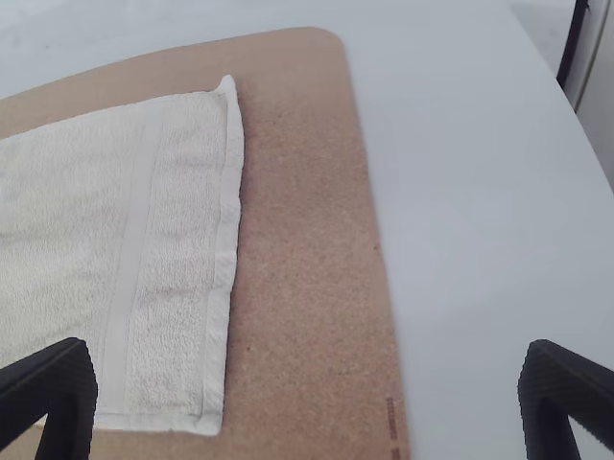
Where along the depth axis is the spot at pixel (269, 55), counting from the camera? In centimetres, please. The camera is 42.9 cm from the spot at pixel (269, 55).
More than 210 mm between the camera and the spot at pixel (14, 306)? yes
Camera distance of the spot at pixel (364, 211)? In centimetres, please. 34.2 cm.
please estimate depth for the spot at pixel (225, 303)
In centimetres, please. Approximately 31.3 cm.
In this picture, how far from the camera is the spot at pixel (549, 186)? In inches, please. The camera is 13.4 in from the spot at pixel (549, 186).
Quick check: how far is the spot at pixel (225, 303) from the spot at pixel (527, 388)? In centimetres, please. The distance is about 23.7 cm.
